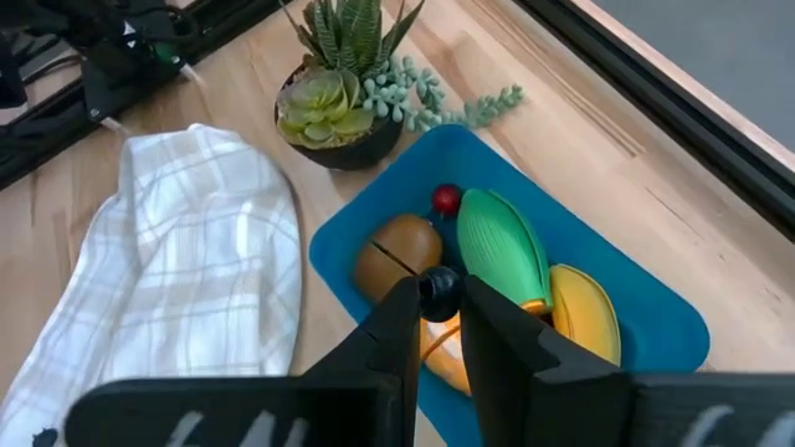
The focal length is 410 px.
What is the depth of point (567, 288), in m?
0.23
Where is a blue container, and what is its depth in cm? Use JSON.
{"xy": [449, 159], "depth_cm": 27.7}
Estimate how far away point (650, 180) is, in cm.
27.4
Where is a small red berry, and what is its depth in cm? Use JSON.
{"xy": [445, 199], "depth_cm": 28.9}
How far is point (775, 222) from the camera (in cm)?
24.2
